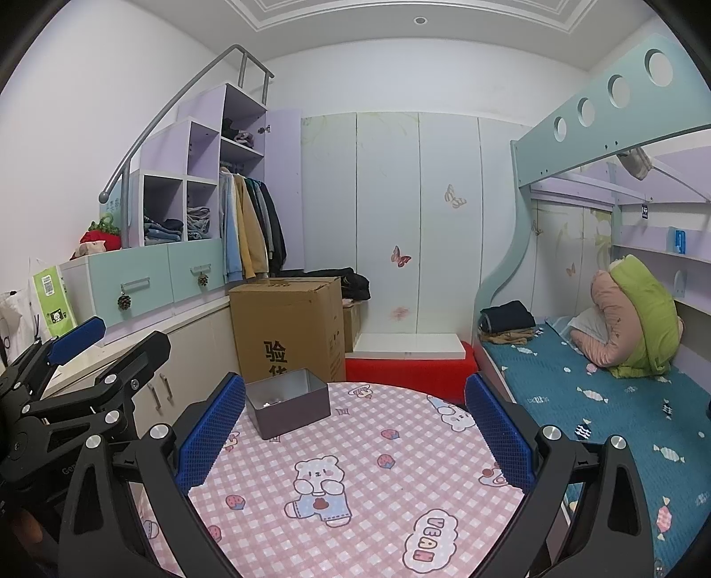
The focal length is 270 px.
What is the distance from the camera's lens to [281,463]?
36.2 centimetres

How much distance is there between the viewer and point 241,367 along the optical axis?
121.1 centimetres

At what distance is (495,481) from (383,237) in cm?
152.6

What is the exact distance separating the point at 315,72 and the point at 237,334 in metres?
1.85

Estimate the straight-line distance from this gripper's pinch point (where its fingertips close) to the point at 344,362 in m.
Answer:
1.34

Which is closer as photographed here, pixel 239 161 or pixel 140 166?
pixel 140 166

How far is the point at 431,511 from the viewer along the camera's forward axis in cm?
26.3

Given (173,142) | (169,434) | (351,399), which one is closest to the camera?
(169,434)

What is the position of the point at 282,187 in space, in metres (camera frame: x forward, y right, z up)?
(1.621, -0.476, 0.705)

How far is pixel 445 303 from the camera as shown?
1701 mm

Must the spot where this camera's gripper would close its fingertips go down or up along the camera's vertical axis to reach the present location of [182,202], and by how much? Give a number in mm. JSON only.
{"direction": "up", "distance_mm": 444}

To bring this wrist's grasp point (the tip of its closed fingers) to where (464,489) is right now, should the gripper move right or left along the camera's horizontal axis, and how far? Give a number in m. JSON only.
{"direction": "right", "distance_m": 0.146}

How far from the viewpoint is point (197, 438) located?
6.4cm

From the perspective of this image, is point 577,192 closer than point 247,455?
No

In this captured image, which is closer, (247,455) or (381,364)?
(247,455)

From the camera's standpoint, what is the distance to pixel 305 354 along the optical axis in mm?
1127

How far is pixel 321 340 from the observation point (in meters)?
1.10

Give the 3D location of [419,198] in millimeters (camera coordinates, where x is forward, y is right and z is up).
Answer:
(1585, 387, 614)

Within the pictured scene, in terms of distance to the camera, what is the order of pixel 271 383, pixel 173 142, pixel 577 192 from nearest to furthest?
pixel 271 383, pixel 173 142, pixel 577 192

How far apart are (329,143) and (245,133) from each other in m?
0.55

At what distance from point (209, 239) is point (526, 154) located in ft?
5.78

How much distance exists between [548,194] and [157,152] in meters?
2.26

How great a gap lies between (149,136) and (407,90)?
1625 millimetres

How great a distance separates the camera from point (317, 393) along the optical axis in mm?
468

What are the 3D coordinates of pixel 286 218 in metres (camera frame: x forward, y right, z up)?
(1.664, -0.445, 0.506)

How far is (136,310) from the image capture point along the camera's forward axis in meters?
0.74

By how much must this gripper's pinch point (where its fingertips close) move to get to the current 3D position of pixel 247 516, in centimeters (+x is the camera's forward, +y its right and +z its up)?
(12.2, -14.2, -24.7)
